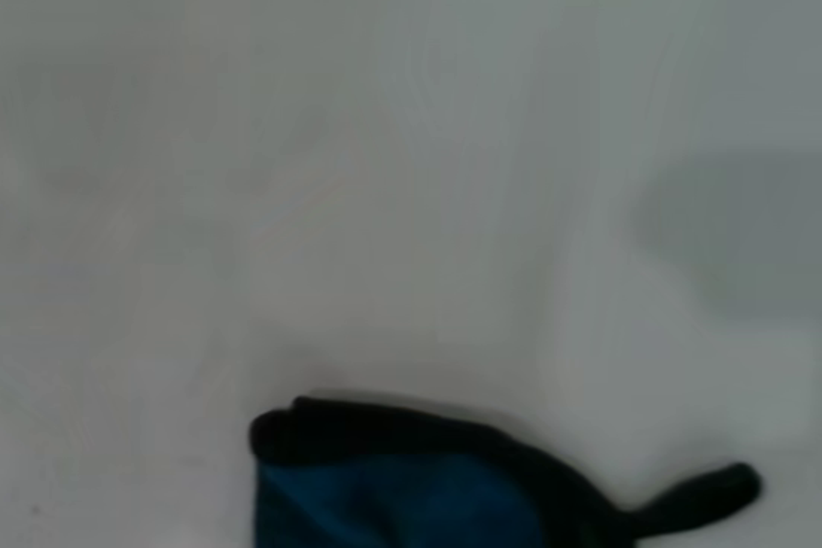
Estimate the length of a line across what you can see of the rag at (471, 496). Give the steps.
True size ≈ 14.9 cm
Edge pixels: (255, 496), (758, 496)
Size in pixels = 758 − 255 = 503 px
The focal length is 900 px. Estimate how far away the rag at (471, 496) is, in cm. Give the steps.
Distance = focal length × true size / size in pixels = 900 × 14.9 / 503 = 26.7 cm
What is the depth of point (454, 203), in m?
0.281
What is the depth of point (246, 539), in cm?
27.8
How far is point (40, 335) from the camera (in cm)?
29.2
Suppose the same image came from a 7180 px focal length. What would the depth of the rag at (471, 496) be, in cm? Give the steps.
Distance = focal length × true size / size in pixels = 7180 × 14.9 / 503 = 212.7 cm
